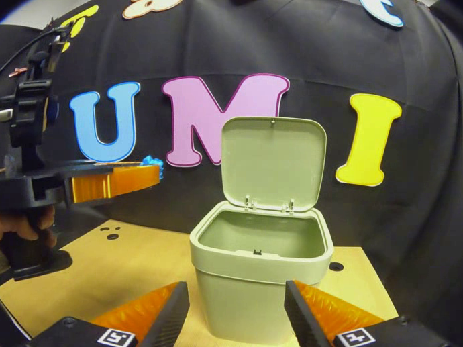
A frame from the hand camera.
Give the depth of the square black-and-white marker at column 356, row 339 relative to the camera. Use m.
0.058 m
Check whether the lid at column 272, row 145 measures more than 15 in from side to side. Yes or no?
no
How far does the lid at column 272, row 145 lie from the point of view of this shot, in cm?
35.6 cm
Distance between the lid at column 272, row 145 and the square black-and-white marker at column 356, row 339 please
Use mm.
340 mm
